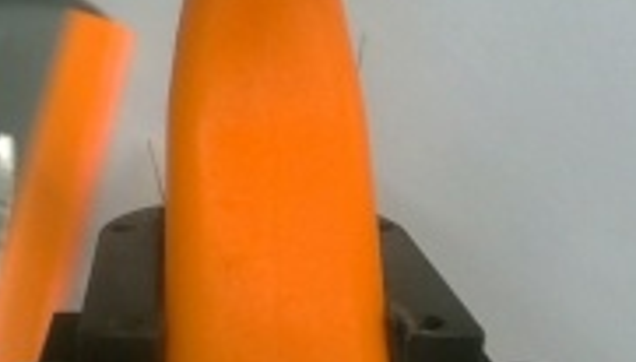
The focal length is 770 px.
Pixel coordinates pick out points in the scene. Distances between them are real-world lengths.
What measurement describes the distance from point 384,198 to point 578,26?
77mm

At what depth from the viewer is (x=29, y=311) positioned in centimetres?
15.8

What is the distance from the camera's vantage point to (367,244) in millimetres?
84

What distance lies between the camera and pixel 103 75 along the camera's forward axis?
0.194 meters

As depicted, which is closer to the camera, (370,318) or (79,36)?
(370,318)

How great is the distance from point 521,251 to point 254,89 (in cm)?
11.9

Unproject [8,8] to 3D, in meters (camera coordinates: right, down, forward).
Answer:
(-0.083, -0.047, 0.198)

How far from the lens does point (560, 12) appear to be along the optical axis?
0.744 ft

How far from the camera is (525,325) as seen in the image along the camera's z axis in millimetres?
181

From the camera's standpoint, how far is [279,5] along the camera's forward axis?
0.302ft

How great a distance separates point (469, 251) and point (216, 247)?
0.118m

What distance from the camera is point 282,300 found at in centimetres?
7.9

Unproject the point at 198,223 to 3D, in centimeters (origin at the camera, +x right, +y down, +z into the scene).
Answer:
(-1.3, 0.5, 8.1)

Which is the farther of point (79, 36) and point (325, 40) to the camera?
point (79, 36)

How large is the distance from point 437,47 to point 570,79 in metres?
0.035

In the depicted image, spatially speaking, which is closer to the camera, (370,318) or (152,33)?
(370,318)

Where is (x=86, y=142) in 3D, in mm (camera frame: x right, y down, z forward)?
(-57, -10, 184)

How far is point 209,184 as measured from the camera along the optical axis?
8.3 cm

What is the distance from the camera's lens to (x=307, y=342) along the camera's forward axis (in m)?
0.077

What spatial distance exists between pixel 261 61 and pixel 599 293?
12.7 centimetres

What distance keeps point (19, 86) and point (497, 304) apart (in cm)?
12.8
